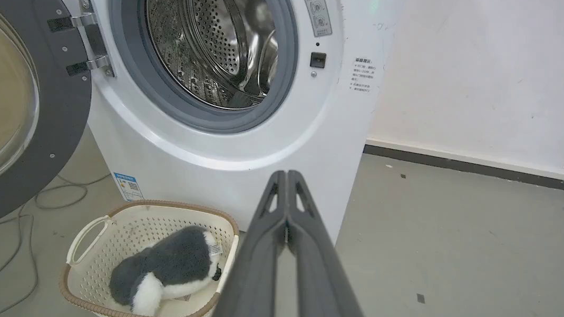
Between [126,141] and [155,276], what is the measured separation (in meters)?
0.31

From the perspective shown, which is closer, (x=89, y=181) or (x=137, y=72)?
(x=137, y=72)

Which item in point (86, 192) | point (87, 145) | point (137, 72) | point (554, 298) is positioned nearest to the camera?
point (137, 72)

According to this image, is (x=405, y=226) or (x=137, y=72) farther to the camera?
(x=405, y=226)

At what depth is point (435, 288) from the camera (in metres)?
0.61

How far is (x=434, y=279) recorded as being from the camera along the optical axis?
2.075 ft

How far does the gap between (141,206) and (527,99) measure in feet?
3.82

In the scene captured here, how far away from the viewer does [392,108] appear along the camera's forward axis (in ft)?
3.03

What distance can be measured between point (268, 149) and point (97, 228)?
60.3cm

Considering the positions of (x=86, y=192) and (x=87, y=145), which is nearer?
(x=86, y=192)

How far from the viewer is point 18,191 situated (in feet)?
1.42

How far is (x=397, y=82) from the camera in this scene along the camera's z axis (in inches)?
34.26

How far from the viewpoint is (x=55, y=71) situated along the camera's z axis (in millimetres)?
427

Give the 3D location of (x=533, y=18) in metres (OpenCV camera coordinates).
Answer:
(0.693, -0.388, 0.676)

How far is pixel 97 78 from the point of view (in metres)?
0.53

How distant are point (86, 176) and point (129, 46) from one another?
2.148 feet

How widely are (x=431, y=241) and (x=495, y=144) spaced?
470 millimetres

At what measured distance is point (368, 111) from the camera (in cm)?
40.7

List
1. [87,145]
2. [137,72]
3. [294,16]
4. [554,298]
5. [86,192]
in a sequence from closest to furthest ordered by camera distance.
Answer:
[294,16]
[137,72]
[554,298]
[86,192]
[87,145]

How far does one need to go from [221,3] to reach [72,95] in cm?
49.6

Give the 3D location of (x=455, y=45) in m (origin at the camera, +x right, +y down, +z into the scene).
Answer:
(0.522, -0.342, 0.766)

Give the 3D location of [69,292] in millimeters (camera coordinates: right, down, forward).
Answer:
(-367, 232, 424)

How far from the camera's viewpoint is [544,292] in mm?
600
